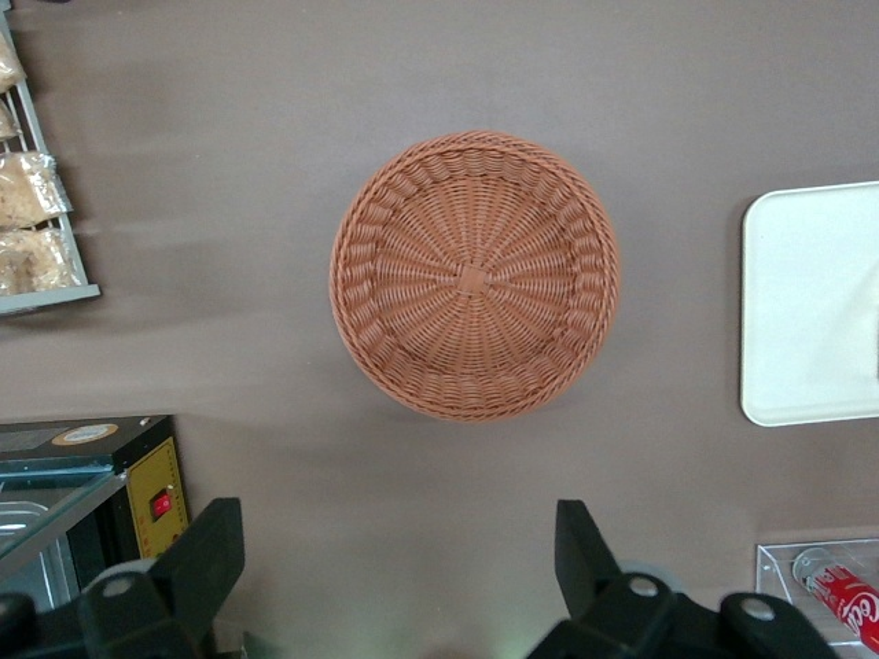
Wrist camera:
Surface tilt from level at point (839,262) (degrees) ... 0
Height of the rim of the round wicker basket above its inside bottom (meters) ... 0.047
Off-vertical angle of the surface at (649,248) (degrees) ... 90
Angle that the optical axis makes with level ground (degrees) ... 79
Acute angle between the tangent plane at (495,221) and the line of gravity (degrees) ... 89
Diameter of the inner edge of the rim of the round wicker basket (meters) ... 0.275
